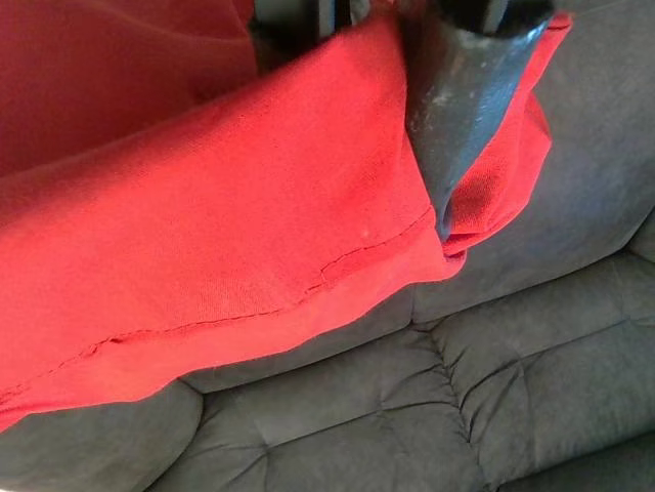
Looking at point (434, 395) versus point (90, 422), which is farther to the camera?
point (434, 395)

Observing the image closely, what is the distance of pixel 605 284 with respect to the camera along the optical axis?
0.81m

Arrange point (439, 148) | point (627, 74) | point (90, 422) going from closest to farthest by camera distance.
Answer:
point (439, 148) → point (627, 74) → point (90, 422)

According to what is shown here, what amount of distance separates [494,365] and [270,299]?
32.87 inches

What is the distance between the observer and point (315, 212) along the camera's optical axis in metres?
0.06

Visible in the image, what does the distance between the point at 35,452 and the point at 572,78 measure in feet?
2.79

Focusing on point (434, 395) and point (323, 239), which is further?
point (434, 395)

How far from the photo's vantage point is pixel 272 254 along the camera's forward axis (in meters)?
0.07

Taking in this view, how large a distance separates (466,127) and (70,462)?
74.6cm

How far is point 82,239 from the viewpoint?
6.1cm

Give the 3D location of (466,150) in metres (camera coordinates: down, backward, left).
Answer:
(-0.015, -0.061, -0.021)

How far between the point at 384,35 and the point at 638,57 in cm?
60.0

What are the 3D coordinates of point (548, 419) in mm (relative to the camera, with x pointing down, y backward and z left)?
(318, -752, -411)

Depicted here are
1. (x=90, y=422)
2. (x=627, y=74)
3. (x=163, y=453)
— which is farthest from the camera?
(x=163, y=453)

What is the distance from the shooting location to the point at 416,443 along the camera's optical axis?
0.77 meters

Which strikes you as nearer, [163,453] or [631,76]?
[631,76]

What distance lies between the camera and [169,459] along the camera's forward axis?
76.8cm

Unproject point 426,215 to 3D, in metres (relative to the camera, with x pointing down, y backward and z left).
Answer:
(-0.006, -0.069, -0.017)

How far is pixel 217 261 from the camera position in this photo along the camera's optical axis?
0.210ft

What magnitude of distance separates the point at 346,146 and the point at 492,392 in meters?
0.85

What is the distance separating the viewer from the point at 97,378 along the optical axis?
8.6cm

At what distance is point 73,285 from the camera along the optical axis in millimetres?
64
